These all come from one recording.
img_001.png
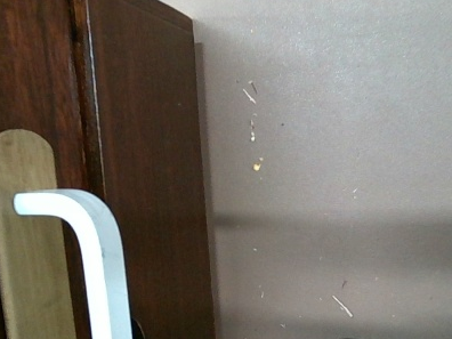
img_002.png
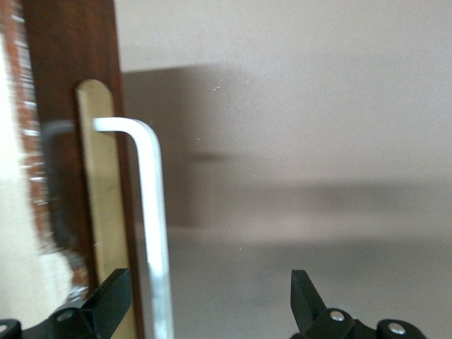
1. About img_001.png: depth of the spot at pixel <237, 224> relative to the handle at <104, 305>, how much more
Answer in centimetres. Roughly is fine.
15cm
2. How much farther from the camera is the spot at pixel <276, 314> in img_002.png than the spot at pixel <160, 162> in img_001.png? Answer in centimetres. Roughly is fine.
8cm
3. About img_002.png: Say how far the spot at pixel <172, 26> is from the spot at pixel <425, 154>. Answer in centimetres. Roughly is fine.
28cm
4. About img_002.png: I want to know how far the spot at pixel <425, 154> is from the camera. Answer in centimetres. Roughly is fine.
26cm
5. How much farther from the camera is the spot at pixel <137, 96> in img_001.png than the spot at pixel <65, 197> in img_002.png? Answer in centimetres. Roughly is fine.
8cm
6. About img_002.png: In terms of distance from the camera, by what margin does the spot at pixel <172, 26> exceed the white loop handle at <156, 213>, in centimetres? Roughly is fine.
13cm
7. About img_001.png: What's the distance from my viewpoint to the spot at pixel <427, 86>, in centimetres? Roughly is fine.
24cm
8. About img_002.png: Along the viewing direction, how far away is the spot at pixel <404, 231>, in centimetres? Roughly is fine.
27cm
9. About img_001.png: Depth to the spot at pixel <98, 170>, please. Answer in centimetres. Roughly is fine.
18cm
